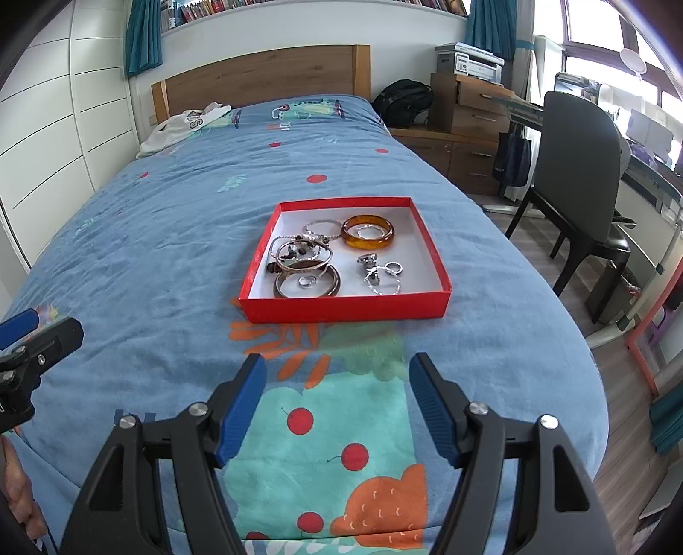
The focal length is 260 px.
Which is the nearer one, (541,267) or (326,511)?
(326,511)

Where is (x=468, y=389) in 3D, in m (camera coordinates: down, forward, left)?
(0.085, 0.189, -0.110)

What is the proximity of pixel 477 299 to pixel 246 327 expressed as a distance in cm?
24.8

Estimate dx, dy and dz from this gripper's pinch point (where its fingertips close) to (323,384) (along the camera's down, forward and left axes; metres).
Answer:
(0.045, 0.079, 0.013)

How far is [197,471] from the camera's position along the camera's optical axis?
0.154 feet

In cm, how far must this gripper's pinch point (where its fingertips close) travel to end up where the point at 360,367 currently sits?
9.4

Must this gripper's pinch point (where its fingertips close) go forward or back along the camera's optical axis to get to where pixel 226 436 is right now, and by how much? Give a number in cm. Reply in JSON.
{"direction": "back", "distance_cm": 6.3}

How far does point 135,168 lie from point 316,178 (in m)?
1.00

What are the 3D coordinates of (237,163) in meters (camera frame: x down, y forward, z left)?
(-0.349, 0.641, 0.281)

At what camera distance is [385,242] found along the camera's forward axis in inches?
13.29

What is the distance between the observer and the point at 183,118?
1.08 meters

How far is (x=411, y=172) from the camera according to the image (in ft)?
1.83

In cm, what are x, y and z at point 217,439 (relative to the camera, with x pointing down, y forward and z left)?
(4.6, 6.3, 3.6)

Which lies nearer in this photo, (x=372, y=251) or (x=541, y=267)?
(x=372, y=251)

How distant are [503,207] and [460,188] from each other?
336 millimetres

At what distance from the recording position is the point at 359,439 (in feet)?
0.57

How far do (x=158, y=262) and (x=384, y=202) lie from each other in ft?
1.17

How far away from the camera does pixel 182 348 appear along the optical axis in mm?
230

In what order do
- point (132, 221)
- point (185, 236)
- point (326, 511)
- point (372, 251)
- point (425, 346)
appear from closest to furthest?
point (326, 511)
point (425, 346)
point (372, 251)
point (185, 236)
point (132, 221)

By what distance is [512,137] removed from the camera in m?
1.09

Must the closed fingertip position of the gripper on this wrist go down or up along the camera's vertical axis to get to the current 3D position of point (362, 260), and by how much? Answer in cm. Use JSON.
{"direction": "up", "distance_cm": 6.8}

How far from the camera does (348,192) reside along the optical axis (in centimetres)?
45.6

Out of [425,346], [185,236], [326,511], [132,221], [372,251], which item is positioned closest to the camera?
[326,511]

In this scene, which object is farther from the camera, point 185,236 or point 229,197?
point 229,197

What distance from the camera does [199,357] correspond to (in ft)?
0.73

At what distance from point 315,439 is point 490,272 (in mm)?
278

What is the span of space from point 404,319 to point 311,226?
0.21 meters
